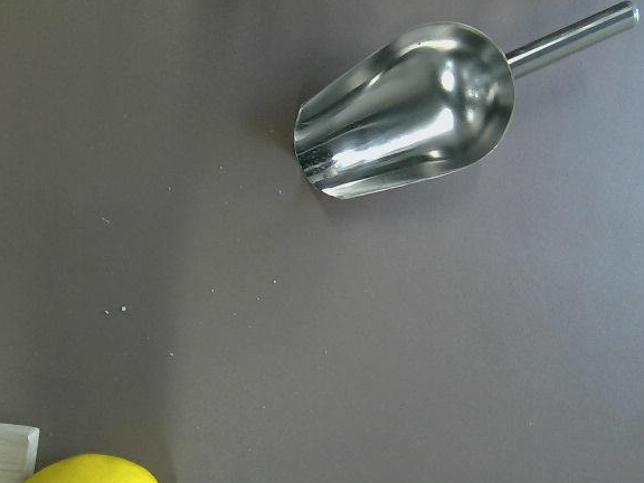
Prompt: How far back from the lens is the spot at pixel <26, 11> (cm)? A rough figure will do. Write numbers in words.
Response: thirty-four centimetres

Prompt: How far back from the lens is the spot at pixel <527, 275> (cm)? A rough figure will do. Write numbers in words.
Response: thirty-nine centimetres

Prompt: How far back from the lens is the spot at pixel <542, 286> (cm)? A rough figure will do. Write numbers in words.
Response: thirty-nine centimetres

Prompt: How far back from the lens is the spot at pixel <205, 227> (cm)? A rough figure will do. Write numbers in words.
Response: thirty-six centimetres

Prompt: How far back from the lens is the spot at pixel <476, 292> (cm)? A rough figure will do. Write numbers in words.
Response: thirty-nine centimetres

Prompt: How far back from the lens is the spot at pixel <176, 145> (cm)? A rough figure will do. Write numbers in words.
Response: thirty-five centimetres

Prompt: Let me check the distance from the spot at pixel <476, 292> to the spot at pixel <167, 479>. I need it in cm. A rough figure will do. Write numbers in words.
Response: twenty-six centimetres

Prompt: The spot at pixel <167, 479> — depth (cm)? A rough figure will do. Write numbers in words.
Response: thirty-five centimetres

